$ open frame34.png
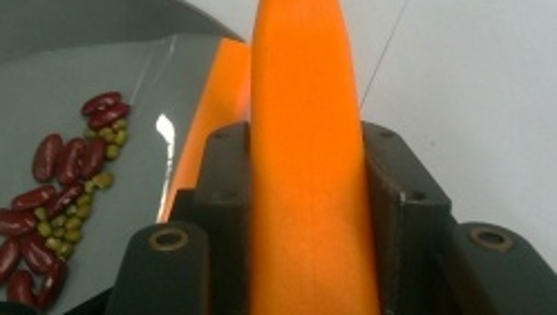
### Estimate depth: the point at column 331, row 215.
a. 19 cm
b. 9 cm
b.

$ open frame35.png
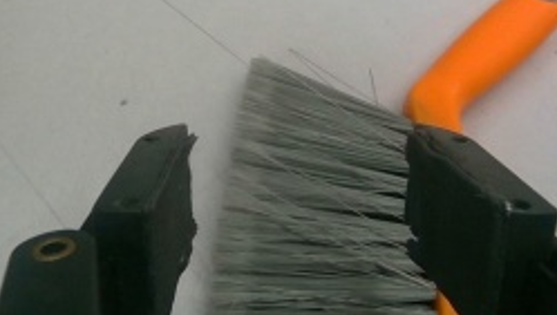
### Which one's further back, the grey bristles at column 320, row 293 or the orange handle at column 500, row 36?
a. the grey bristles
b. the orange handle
b.

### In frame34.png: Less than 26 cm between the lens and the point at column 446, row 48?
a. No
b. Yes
b.

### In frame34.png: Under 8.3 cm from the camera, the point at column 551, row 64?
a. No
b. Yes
a.

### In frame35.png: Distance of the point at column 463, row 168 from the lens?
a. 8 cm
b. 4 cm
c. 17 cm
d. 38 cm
a.

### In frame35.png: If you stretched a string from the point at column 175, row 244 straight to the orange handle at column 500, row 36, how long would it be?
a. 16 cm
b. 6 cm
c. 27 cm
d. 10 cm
a.

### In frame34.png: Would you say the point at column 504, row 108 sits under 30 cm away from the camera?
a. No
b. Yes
b.

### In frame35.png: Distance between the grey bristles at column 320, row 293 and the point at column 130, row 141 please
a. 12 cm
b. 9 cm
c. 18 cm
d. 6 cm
b.

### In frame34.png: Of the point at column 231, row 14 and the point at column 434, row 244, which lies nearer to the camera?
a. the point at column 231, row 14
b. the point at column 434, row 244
b.

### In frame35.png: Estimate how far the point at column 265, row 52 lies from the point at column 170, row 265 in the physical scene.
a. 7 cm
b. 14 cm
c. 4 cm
b.

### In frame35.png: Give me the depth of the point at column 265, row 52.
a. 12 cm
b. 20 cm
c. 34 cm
b.

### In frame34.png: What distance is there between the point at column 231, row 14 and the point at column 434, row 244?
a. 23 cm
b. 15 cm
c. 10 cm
b.

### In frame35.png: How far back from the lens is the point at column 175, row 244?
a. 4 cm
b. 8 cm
b.

